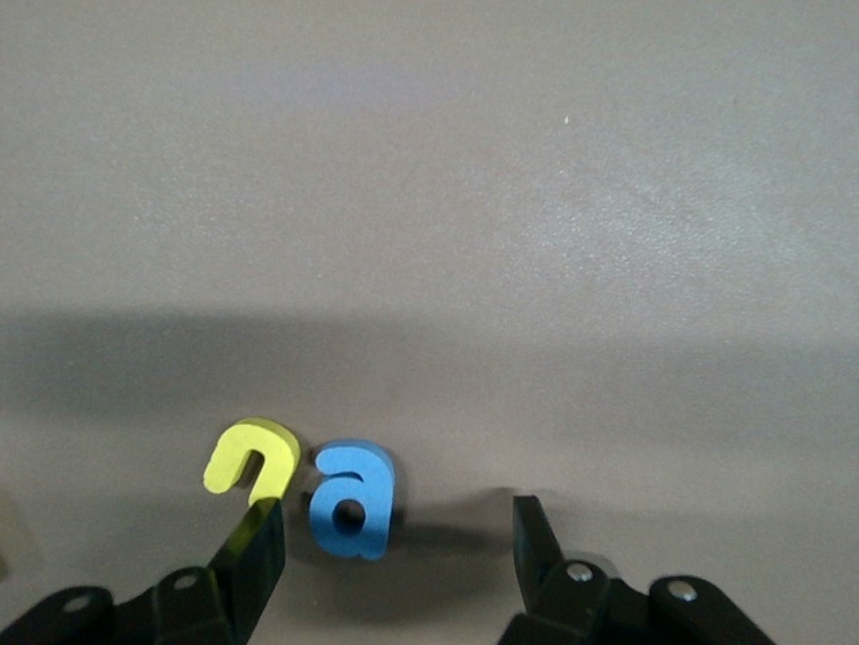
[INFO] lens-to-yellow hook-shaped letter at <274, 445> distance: 0.15 m
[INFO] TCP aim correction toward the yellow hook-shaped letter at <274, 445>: left by 0.03 m; up by 0.03 m
